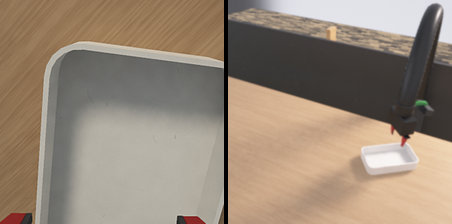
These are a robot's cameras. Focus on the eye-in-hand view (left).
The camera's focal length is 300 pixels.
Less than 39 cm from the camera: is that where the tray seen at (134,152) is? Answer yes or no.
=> yes
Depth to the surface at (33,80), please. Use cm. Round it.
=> 19
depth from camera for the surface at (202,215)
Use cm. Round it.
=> 20
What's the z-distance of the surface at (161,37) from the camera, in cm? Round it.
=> 19
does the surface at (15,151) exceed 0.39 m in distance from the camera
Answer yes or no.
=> no
